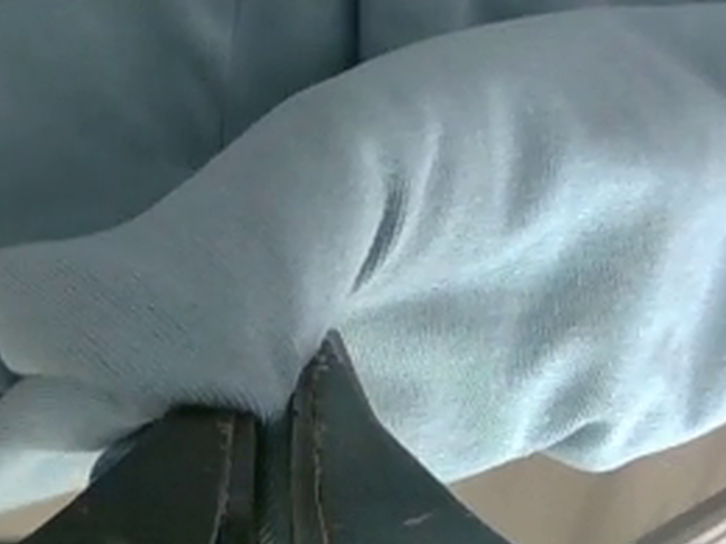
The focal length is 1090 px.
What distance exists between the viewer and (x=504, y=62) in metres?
0.179

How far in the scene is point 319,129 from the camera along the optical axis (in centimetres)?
14.8

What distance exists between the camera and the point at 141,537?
0.263 feet

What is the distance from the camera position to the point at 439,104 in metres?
0.163

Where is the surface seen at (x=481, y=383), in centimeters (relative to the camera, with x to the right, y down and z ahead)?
(2.0, 1.9, 18.9)

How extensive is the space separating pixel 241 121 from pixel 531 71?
0.070 metres

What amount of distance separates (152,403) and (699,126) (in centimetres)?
12.0

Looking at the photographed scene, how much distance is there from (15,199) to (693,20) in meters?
0.132

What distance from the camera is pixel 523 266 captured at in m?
0.183

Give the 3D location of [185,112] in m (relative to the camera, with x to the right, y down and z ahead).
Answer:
(-0.036, -0.032, 0.218)

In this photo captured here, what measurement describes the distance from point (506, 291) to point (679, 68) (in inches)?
2.11

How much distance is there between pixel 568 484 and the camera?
1.640 ft

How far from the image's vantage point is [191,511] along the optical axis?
8.5 cm

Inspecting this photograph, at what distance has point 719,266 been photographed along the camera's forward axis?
21.9 cm

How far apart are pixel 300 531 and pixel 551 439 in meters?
0.133

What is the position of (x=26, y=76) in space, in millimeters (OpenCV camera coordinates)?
(-62, -36, 194)

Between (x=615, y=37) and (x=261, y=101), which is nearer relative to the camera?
(x=615, y=37)

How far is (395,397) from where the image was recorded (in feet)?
0.585

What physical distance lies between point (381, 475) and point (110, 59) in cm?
13.2
